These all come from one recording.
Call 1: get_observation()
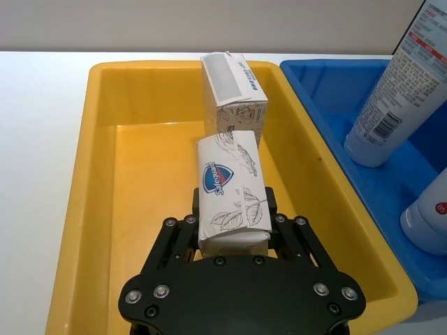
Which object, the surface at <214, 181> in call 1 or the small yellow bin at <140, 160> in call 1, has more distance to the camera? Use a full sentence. Depth comparison of the surface at <214, 181> in call 1 and the small yellow bin at <140, 160> in call 1: the farther is the small yellow bin at <140, 160> in call 1.
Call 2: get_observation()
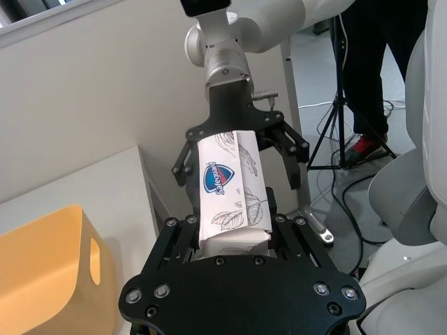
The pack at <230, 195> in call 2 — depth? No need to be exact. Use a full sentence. The pack at <230, 195> in call 2 is at a depth of 6 inches.
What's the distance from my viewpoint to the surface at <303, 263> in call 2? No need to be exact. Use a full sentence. Seen from the camera, the surface at <303, 263> in call 2 lies at a depth of 5 inches.
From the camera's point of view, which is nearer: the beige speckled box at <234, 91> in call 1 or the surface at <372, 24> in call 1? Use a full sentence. From the camera's viewpoint, the closer of the beige speckled box at <234, 91> in call 1 and the surface at <372, 24> in call 1 is the beige speckled box at <234, 91> in call 1.
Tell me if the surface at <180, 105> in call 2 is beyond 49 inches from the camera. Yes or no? No.
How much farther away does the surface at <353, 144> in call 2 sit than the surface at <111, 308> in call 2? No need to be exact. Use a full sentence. Along the optical axis, the surface at <353, 144> in call 2 is offset behind the surface at <111, 308> in call 2 by 65 inches.
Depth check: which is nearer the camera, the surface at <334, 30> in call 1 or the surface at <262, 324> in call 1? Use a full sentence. Of the surface at <334, 30> in call 1 and the surface at <262, 324> in call 1, the one in front from the camera's view is the surface at <262, 324> in call 1.
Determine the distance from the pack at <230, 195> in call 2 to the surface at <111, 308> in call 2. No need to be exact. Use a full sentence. Going straight from the pack at <230, 195> in call 2 to the surface at <111, 308> in call 2 covers 14 inches.
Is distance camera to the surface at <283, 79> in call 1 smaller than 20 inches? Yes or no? Yes.
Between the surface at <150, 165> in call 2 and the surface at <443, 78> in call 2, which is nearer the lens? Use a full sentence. The surface at <443, 78> in call 2 and the surface at <150, 165> in call 2 differ in depth, and the closer of them is the surface at <443, 78> in call 2.
